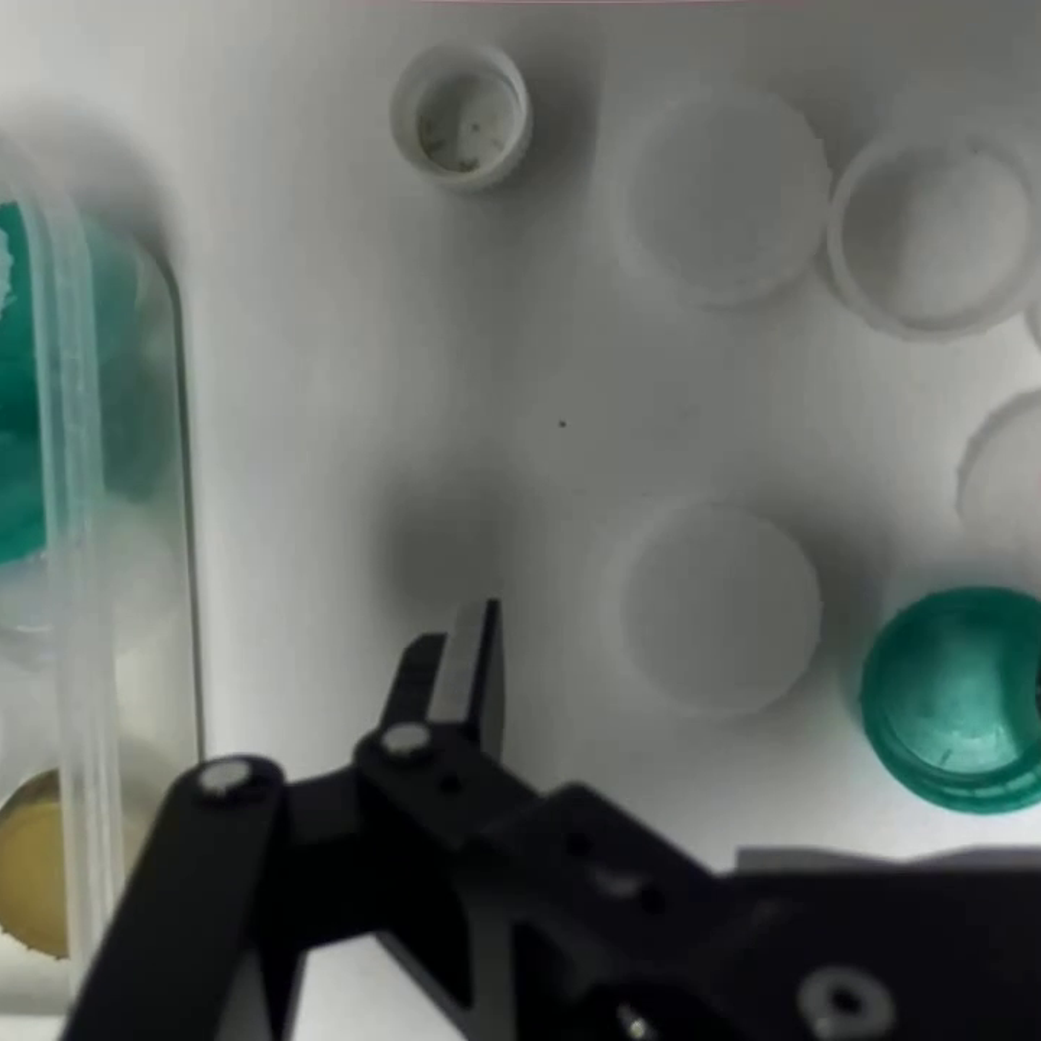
Prompt: the white cap at pixel <719, 607>, width
I need it in m. Tell me briefly.
Response: Probably around 0.04 m.

Prompt: what is distance of the teal-green cap at pixel <950, 700> to the camera
I need it in m. Tell me briefly.
Response: Roughly 0.18 m from the viewpoint.

Prompt: What's the camera's distance to the white cap at pixel <719, 607>? I need it in m. Tell me briefly.
Response: It's roughly 0.18 m from the lens.

